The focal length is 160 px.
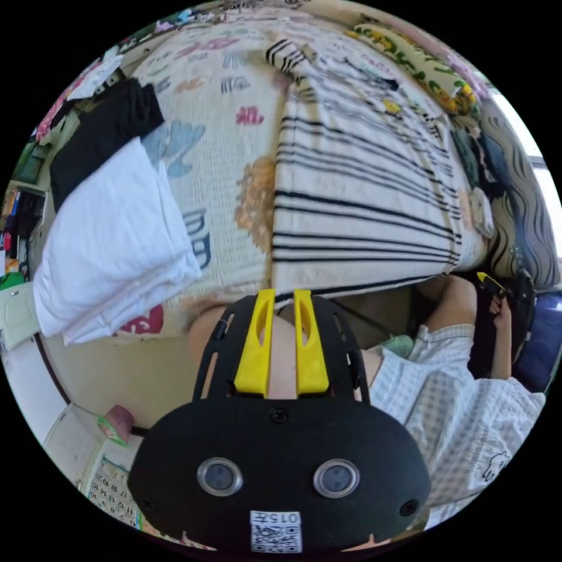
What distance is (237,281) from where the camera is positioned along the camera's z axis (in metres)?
0.291

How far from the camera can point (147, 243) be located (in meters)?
0.170

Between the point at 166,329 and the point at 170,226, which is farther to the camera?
the point at 166,329

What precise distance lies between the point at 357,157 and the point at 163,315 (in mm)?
563

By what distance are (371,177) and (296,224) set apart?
0.806 feet

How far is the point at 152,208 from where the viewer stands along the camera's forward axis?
0.166 meters

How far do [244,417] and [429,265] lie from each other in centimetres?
66.6

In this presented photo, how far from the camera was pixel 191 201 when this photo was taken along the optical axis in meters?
0.252

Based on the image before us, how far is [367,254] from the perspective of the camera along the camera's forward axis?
1.164 feet

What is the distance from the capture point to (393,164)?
1.043 feet

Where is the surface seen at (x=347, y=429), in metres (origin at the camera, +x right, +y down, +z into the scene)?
(0.022, 0.048, 0.041)

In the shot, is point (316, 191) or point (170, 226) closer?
point (170, 226)

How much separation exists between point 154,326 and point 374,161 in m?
0.657

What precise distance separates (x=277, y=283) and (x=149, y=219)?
23.7 cm

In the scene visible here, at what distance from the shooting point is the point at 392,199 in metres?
0.339

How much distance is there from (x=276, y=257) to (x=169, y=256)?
179 millimetres

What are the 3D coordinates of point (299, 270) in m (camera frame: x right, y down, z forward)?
(0.032, -0.034, 0.321)

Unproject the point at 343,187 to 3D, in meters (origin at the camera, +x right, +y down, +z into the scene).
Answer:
(0.134, -0.219, 0.309)

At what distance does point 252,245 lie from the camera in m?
0.287

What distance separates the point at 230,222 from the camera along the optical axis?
0.902 ft
